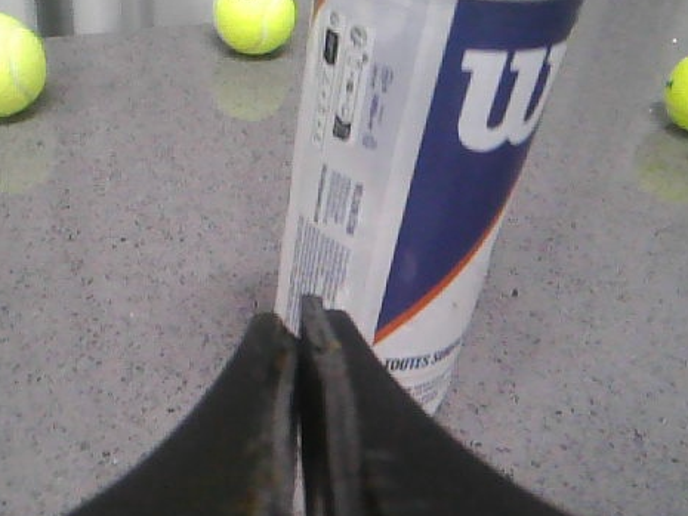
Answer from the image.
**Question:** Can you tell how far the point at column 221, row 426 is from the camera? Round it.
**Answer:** About 3 inches

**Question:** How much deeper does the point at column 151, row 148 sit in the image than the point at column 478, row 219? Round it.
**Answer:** About 9 inches

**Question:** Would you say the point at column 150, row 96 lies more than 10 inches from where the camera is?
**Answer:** Yes

